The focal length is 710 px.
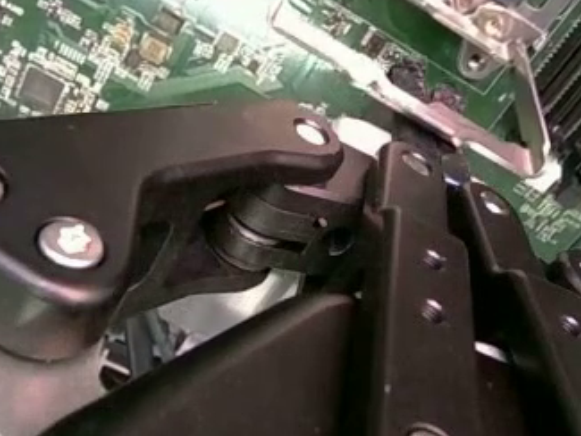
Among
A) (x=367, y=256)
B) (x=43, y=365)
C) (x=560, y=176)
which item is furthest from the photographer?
(x=560, y=176)

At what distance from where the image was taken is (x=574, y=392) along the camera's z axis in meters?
0.08

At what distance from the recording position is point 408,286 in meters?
0.09

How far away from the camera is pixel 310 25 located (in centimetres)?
18.8

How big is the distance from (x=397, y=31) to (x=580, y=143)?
0.06m

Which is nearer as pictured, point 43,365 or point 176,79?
point 43,365

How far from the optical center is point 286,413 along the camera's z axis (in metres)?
0.07

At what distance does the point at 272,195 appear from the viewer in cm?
10.8

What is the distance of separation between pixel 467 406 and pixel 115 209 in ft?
0.14

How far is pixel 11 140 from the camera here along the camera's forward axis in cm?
8.2

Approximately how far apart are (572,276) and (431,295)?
4.1 cm

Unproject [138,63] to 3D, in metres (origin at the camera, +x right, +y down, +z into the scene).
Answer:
(-0.042, -0.043, 0.200)

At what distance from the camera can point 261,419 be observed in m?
0.07

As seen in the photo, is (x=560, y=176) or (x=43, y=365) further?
(x=560, y=176)

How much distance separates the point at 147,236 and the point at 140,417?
0.04 metres

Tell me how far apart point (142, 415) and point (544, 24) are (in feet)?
0.51

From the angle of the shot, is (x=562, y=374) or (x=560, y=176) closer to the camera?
(x=562, y=374)

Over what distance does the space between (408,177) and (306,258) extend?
2.1 centimetres

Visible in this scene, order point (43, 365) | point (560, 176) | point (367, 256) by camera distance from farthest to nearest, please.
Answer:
point (560, 176) → point (367, 256) → point (43, 365)

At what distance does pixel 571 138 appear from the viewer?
0.632 ft

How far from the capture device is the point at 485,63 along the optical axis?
0.19 m

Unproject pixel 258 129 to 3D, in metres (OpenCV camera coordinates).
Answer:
(-0.005, -0.013, 0.108)

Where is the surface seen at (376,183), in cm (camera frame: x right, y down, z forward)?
(1.4, -0.6, 11.3)
